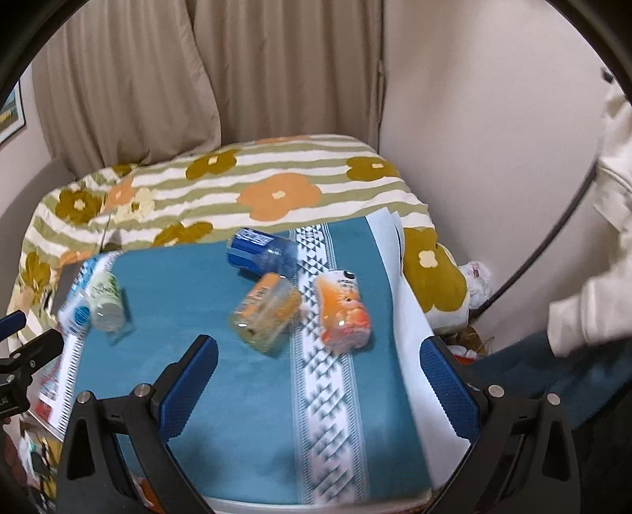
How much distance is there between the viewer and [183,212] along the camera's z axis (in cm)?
76.4

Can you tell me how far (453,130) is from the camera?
0.618 m

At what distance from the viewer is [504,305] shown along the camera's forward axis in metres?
0.556

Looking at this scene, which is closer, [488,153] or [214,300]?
[214,300]

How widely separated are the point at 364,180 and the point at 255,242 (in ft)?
2.085

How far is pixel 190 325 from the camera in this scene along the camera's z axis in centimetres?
29.6

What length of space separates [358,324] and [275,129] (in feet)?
4.425

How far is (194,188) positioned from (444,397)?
1.012m

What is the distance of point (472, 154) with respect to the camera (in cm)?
57.1

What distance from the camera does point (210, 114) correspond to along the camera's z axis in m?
0.961

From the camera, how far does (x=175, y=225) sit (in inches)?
28.46

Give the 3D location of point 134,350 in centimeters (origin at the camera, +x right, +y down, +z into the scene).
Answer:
(-26.4, 12.2, 26.3)

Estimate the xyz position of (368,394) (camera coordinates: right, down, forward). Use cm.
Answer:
(5.7, 14.1, 23.7)

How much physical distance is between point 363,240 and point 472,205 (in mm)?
503

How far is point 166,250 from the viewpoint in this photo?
391mm

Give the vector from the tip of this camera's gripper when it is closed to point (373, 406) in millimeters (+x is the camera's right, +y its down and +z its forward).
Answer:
(61, 115, 99)

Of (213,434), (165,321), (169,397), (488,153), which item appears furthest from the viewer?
(488,153)

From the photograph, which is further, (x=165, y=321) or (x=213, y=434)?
(x=165, y=321)

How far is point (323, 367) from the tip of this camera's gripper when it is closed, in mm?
155

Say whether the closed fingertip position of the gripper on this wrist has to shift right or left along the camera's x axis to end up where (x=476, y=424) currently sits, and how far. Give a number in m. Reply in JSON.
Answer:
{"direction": "right", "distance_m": 0.052}

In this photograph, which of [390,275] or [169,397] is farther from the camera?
[390,275]

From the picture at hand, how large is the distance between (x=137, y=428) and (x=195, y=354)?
4.4 cm

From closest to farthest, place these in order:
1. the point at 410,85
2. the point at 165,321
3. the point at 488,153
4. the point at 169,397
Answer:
the point at 169,397
the point at 165,321
the point at 488,153
the point at 410,85

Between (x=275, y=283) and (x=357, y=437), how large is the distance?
194mm

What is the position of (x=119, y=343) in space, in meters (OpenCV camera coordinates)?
(-0.302, 0.118, 0.267)

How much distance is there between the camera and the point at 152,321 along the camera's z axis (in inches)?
11.68

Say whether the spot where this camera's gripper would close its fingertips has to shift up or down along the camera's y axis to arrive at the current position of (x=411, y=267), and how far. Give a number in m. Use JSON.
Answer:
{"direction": "up", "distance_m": 0.035}
